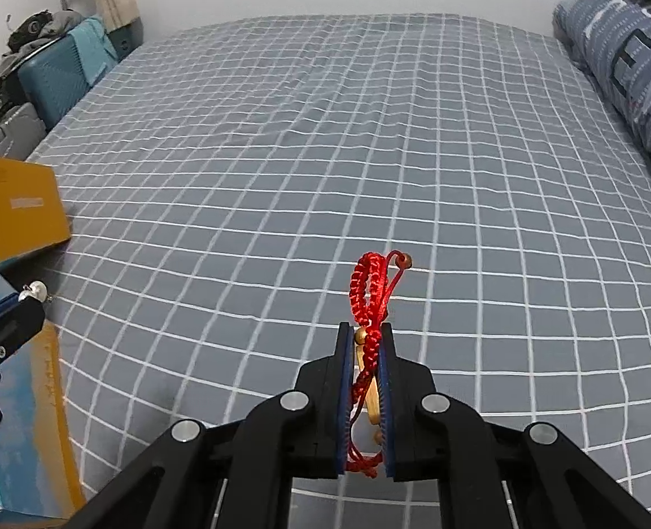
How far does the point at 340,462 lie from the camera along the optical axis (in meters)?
0.07

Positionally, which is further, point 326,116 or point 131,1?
point 131,1

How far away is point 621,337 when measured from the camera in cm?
24.5

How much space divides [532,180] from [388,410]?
1.518 ft

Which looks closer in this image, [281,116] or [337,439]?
[337,439]

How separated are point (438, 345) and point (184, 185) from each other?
0.41 meters

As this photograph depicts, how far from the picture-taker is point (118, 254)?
1.295 feet

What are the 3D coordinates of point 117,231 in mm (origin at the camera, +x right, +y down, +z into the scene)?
(-295, -43, 426)

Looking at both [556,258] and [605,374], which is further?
[556,258]

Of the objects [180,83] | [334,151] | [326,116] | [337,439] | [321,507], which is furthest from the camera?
[180,83]

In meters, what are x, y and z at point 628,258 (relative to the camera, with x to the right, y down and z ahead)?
(0.365, -0.003, 0.305)

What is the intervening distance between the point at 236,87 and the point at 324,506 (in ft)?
2.51

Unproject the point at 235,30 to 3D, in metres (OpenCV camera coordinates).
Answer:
(-0.295, -0.691, 0.847)

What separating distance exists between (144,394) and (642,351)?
481mm

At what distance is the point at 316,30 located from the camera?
793 mm

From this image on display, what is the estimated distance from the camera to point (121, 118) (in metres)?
0.69

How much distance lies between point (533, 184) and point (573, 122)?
26.9cm

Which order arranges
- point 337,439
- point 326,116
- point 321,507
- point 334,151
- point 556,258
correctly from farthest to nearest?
point 326,116, point 334,151, point 556,258, point 321,507, point 337,439

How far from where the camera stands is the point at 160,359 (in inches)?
11.77

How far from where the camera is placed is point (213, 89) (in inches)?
27.42

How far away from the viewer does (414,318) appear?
11.89 inches

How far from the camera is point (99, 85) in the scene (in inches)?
32.74
